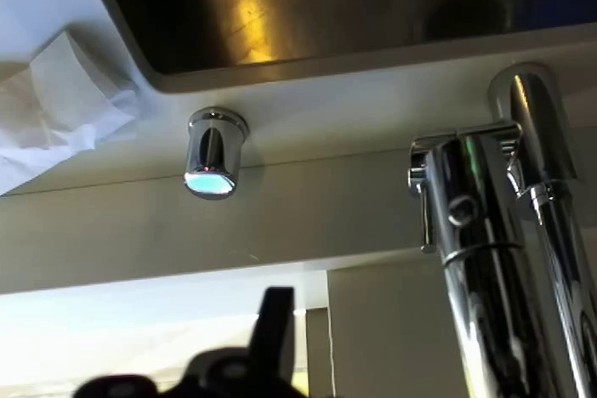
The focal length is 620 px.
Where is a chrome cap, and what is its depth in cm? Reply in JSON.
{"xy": [215, 150], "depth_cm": 47.8}
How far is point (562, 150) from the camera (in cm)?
43.6
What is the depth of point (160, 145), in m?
0.52
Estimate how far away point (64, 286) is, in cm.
51.4
